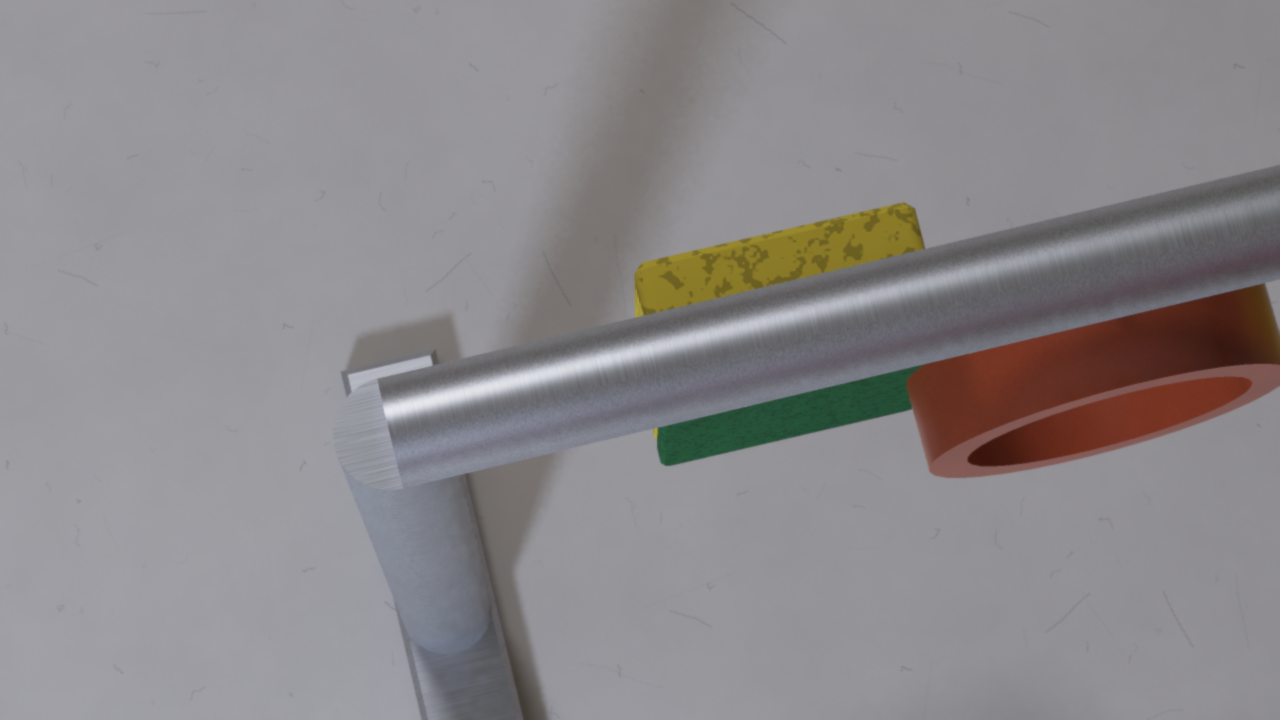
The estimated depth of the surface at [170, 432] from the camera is 131cm.
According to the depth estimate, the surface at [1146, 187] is 132cm from the camera.
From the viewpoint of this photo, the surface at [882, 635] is 129cm away.
